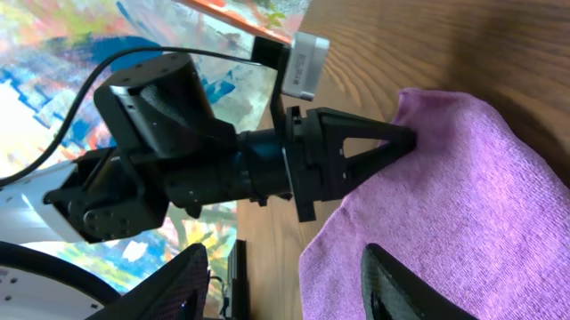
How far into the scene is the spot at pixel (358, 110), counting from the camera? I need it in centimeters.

about 34.0 centimeters

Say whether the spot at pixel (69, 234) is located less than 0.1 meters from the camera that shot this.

no

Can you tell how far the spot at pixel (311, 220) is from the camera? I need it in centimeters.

about 22.0 centimeters

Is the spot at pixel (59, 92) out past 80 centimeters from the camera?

yes

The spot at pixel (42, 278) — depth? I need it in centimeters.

about 34.1 centimeters

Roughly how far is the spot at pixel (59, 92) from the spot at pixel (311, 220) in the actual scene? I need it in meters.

about 1.157 meters

